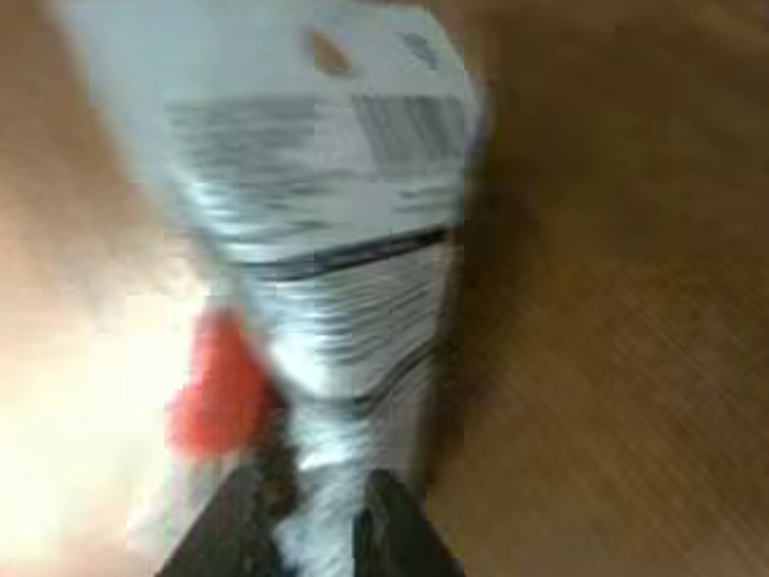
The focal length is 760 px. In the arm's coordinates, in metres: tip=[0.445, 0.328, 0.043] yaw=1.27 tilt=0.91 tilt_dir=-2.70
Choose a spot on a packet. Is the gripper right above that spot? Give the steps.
Packet: at (315, 207)
Spot straight below the gripper: (500, 469)
Offset right in the picture ≈ -0.008 m
Offset up in the picture ≈ 0.042 m
Picture right, in the arm's axes = (cos(yaw), sin(yaw)) = (cos(1.27), sin(1.27)) = (0.296, 0.955)
Picture up, in the arm's axes = (-sin(yaw), cos(yaw)) = (-0.955, 0.296)
Move = offset right · picture right + offset up · picture up = -0.008 · (0.296, 0.955) + 0.042 · (-0.955, 0.296) = (-0.042, 0.005) m
Target = tip + move = (0.445, 0.328) + (-0.042, 0.005) = (0.403, 0.333) m
Length of the move = √((-0.042)² + 0.005²) = 0.042 m
Lined up (within 0.02 m)? 0.042 ≥ 0.02, so no
